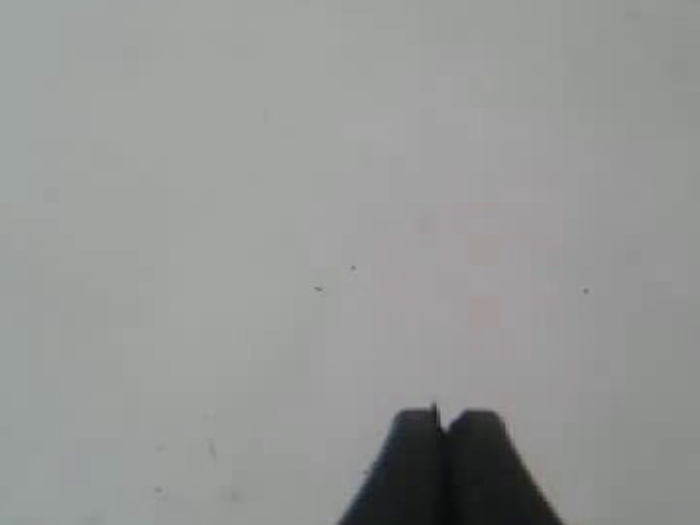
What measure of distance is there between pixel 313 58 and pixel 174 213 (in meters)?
0.121

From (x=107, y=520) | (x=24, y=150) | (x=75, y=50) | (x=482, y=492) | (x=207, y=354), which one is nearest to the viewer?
(x=482, y=492)

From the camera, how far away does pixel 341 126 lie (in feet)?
1.349

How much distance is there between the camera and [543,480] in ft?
0.931

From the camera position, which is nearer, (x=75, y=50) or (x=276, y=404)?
(x=276, y=404)

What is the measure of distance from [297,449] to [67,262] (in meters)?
0.117

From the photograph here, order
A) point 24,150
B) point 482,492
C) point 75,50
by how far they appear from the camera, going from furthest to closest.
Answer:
1. point 75,50
2. point 24,150
3. point 482,492

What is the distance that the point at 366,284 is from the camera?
343mm

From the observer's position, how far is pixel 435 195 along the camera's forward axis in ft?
1.236

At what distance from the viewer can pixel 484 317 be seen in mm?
330

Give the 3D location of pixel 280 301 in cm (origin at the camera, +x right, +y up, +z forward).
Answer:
(-2.4, -1.3, 33.8)

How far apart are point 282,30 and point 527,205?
16.8cm

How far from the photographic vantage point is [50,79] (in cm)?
44.1

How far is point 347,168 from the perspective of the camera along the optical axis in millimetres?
391

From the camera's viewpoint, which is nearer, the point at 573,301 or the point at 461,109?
the point at 573,301

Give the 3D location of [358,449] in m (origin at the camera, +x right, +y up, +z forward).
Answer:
(0.003, -0.056, 0.293)

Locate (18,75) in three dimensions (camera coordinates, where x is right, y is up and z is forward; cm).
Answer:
(-14.6, 8.3, 44.4)

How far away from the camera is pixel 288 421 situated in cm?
30.1

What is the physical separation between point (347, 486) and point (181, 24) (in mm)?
275

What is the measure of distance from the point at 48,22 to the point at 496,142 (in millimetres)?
228

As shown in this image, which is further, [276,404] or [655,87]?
[655,87]

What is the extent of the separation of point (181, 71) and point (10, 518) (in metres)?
0.227

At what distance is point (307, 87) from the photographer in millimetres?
434
